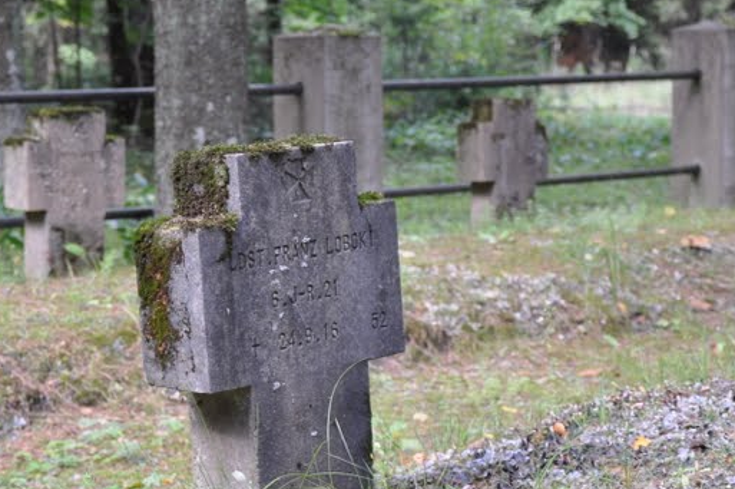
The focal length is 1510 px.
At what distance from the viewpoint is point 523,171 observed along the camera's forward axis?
11150mm

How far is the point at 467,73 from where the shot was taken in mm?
20639

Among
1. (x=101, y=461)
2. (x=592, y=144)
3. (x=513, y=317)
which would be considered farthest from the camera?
(x=592, y=144)

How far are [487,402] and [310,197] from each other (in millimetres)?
2356

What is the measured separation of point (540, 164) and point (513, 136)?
1.17 feet

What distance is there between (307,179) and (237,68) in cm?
460

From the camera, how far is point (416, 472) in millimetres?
5378

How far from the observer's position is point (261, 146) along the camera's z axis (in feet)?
16.1

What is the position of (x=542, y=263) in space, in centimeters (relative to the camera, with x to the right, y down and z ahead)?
(105, 11, 916)

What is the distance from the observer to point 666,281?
9258 mm

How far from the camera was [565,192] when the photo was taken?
1555 cm

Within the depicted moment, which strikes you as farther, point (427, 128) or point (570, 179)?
point (427, 128)

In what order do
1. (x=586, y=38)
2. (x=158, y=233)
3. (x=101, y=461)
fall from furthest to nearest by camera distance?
(x=586, y=38)
(x=101, y=461)
(x=158, y=233)

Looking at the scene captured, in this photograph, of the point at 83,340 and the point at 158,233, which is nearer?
the point at 158,233

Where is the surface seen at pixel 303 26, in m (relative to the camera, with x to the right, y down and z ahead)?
(-0.89, -3.01, 20.97)

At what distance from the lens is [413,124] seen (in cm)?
2017

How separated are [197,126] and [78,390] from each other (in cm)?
269

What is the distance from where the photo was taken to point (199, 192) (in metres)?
4.84

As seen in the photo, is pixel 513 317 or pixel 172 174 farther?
pixel 513 317

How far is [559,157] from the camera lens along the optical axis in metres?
18.1

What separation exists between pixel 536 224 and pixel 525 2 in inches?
834

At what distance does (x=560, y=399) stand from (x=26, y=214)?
3.67 metres

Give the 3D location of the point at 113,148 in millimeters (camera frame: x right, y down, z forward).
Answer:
(-1528, -579, 9078)
